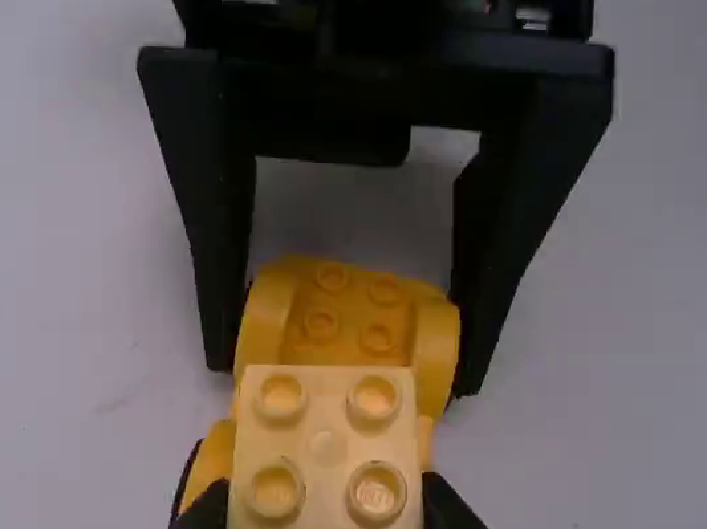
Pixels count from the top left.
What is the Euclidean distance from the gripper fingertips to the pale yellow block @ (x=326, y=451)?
Approx. 0.014 metres.
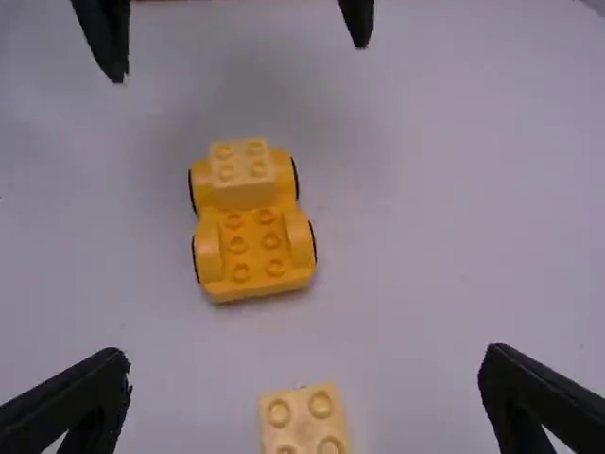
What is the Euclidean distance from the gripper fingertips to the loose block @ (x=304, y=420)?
Approx. 0.055 metres.
